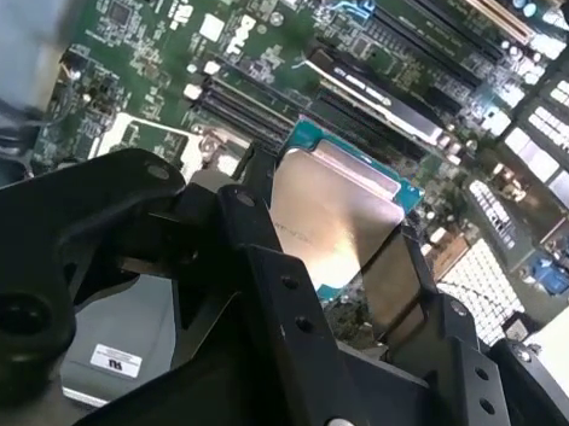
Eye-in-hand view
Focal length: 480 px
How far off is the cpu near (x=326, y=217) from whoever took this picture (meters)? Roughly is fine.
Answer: I'd estimate 0.14 meters.
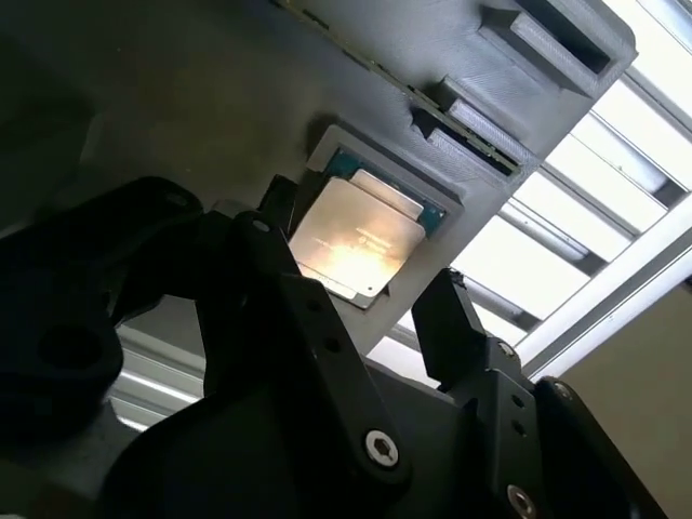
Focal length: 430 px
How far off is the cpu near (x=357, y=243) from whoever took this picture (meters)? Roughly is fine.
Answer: I'd estimate 0.16 meters.
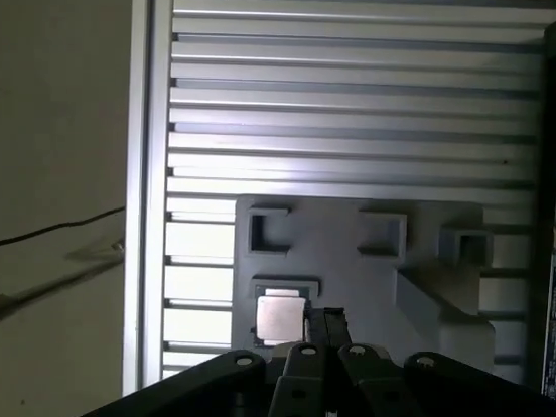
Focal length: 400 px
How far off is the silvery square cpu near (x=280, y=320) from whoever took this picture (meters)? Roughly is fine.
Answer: I'd estimate 0.34 meters.
